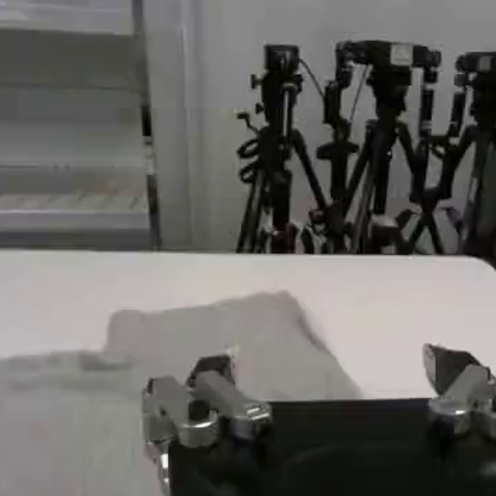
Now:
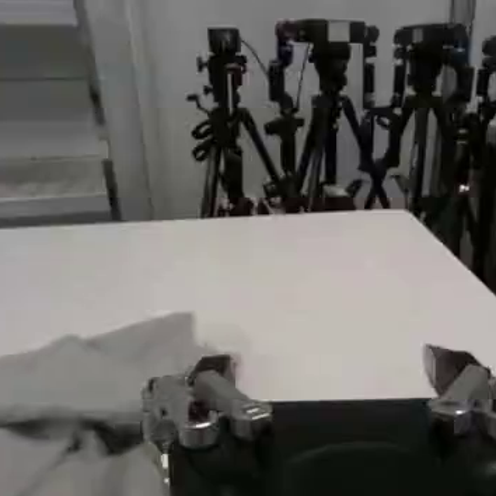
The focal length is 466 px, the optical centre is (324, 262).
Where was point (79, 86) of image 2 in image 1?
[129, 97]
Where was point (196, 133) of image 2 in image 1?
[243, 152]
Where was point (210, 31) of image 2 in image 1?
[268, 48]
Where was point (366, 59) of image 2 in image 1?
[426, 85]
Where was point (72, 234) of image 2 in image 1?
[110, 262]
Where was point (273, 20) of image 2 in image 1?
[335, 40]
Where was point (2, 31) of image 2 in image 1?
[57, 39]
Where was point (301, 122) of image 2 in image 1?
[355, 148]
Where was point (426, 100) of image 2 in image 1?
[488, 131]
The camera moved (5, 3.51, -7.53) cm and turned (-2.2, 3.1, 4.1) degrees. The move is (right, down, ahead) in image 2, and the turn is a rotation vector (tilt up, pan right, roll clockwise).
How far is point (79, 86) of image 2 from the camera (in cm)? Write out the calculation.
In image 1: (129, 97)
Lens distortion: small
Corrected for the turn = (129, 97) rotated by (2.2, -3.1, -4.1) degrees = (83, 88)
Disparity in x = 83 - 79 = 4 px, too small to triangulate
Depth by eye ≈ 123.3 cm
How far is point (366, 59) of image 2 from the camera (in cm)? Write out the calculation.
In image 1: (426, 85)
Lens distortion: small
Corrected for the turn = (426, 85) rotated by (2.2, -3.1, -4.1) degrees = (388, 60)
Disparity in x = 388 - 366 = 22 px
Pixels from centre = 388 - 324 = 64 px
Depth = (focal length × move right - pixels from centre × move ahead) / disparity = (466 × 5 - 64 × (-7.53)) / 22 = (2330 - (-481.92)) / 22 = 2811.92 / 22 = 127.8 cm
